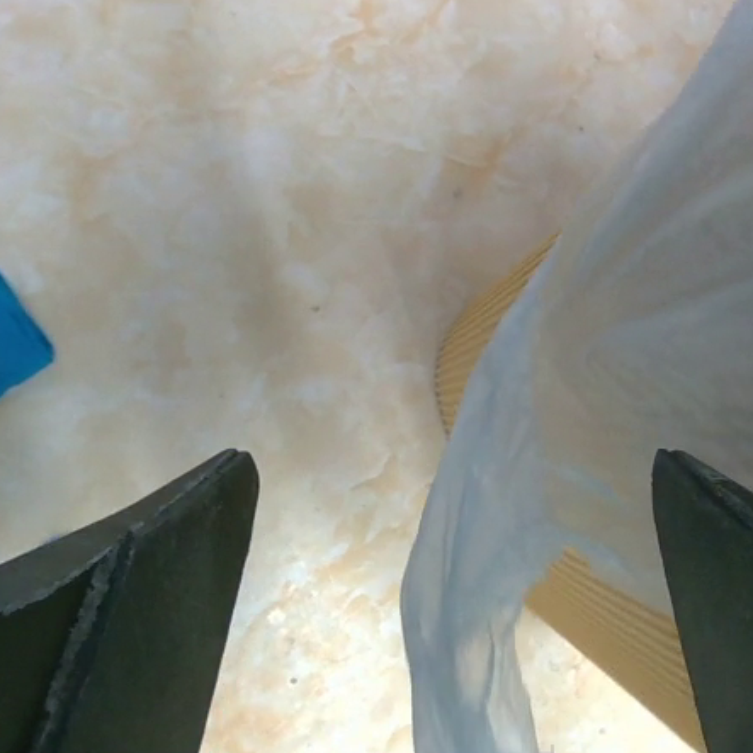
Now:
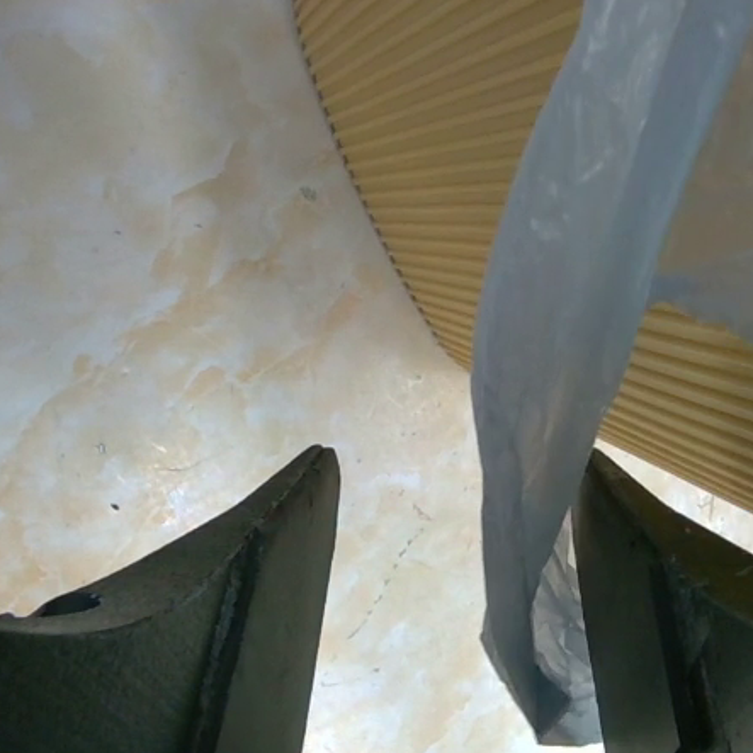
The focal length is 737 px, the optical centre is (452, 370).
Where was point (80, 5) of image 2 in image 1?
[314, 384]
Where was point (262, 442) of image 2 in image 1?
[388, 648]
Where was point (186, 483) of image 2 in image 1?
[337, 671]
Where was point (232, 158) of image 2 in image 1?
[387, 465]
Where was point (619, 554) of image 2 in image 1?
on the gripper
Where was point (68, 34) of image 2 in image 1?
[306, 399]
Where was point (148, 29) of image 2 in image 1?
[348, 394]
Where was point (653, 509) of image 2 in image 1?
on the gripper
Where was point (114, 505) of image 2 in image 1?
[293, 680]
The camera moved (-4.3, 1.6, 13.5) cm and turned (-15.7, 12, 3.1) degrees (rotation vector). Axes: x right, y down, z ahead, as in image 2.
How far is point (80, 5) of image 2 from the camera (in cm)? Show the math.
Match in image 1: (314, 384)
Lens distortion: small
Without the rotation = (314, 384) rotated by (15.7, -12, -3.1) degrees = (132, 184)
Shift in y = 184 − 5 = 179 px
Pixels from centre = 184 − 370 = -186 px
Depth = (focal length × move down − pixels from centre × move ahead) ÷ shift = (737 × 1.6 − (-186) × 13.5) ÷ 179 = (1179.2 − (-2511)) ÷ 179 = 3690.2 ÷ 179 = 20.6 cm
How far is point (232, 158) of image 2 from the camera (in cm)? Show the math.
Match in image 1: (387, 465)
Lens distortion: small
Without the rotation = (387, 465) rotated by (15.7, -12, -3.1) degrees = (225, 269)
Shift in y = 269 − 158 = 111 px
Pixels from centre = 269 − 370 = -101 px
Depth = (focal length × move down − pixels from centre × move ahead) ÷ shift = (737 × 1.6 − (-101) × 13.5) ÷ 111 = (1179.2 − (-1363.5)) ÷ 111 = 2542.7 ÷ 111 = 22.9 cm
